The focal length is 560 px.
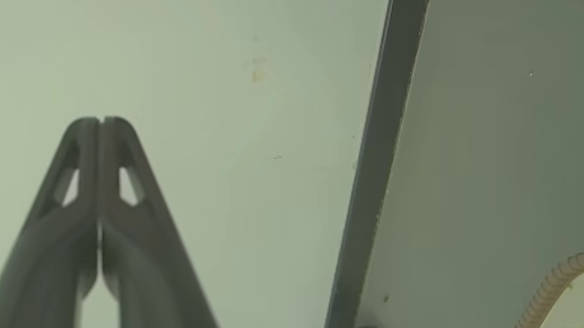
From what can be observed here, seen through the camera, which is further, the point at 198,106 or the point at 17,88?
the point at 198,106

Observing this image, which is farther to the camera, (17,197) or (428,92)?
(428,92)

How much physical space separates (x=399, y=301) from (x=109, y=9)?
23.35 inches

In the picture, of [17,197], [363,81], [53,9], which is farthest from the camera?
[363,81]

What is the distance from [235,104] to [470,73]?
263mm

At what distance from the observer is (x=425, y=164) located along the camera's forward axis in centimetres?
79.3

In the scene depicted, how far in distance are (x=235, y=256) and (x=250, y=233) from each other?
0.042 meters

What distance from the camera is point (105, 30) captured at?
1.891 feet

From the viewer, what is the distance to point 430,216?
2.619ft

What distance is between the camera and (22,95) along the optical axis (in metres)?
0.572

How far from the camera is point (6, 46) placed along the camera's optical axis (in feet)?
1.756

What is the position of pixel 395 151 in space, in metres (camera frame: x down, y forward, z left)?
(-0.019, 0.838, -0.136)

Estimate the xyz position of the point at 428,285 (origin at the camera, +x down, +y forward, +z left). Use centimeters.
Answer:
(15.9, 82.6, -17.1)

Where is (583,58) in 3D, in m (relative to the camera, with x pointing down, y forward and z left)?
(-0.097, 0.575, -0.252)

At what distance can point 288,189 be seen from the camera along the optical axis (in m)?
0.808

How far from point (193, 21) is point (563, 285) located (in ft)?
1.344

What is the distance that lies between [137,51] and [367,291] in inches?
21.92

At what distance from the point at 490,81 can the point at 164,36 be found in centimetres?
35.5

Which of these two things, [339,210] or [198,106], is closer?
[198,106]

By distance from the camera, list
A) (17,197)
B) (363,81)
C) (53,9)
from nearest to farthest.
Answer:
1. (53,9)
2. (17,197)
3. (363,81)

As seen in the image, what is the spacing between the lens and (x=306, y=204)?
837 mm

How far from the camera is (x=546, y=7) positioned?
1.963ft

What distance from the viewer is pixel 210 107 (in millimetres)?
686
